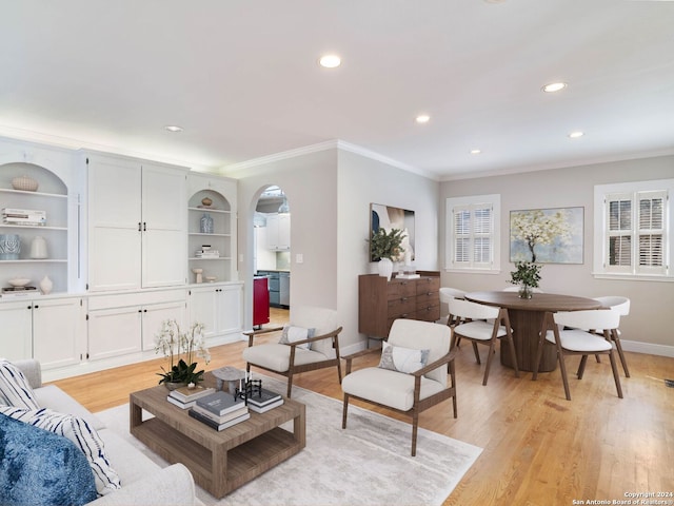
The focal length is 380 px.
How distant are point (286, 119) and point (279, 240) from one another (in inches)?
227

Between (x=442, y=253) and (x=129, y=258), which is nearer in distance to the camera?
(x=129, y=258)

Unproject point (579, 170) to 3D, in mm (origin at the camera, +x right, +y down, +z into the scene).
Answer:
(3639, -1239, 5641)

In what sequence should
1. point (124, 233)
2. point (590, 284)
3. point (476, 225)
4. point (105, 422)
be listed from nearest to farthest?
1. point (105, 422)
2. point (124, 233)
3. point (590, 284)
4. point (476, 225)

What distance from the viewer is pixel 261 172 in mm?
5680

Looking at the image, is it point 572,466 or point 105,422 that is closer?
point 572,466

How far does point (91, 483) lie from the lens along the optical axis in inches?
47.6

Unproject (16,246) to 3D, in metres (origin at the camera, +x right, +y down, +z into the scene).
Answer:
(-3.48, -0.07, 4.09)

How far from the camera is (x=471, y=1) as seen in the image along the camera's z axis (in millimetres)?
2035

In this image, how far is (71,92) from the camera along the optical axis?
323 centimetres

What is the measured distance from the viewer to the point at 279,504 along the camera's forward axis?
2.06 m

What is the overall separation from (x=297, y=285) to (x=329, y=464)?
9.65ft

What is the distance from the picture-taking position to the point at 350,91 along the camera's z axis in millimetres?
3199

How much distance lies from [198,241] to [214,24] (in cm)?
410

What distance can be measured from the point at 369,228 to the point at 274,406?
125 inches

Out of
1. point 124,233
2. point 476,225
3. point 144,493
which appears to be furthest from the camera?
point 476,225

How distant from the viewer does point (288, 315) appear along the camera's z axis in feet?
27.6

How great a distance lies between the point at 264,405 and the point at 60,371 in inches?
119

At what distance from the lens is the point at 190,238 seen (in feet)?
19.0

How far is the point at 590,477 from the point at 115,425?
3.37 metres

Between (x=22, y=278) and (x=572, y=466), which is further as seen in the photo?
(x=22, y=278)

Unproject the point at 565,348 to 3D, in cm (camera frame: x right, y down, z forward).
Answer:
(225, 94, 371)

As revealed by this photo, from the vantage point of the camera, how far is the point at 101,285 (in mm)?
4375
